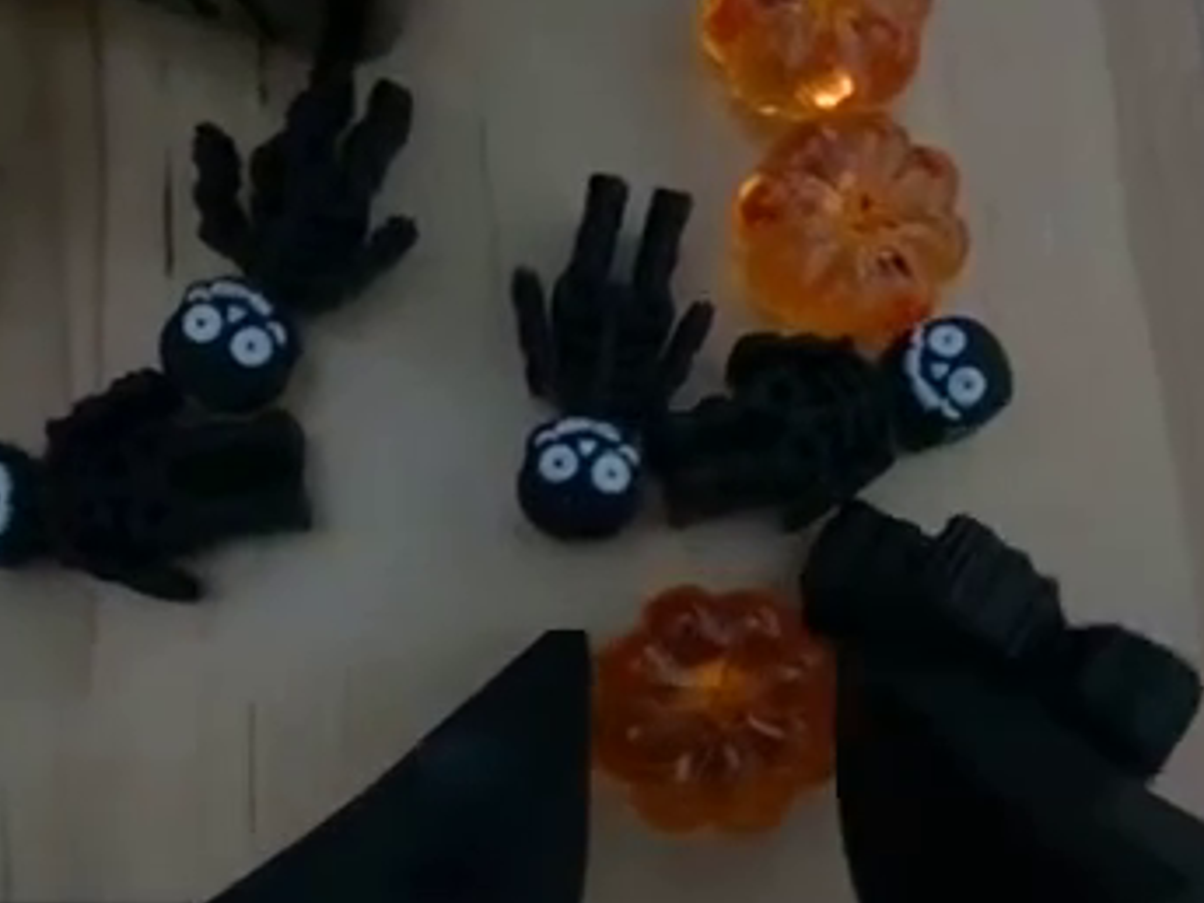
Query: In this image, is the orange pumpkin bead located at <852, 236> narrower than 3.9 centimeters? True or false?
Result: true
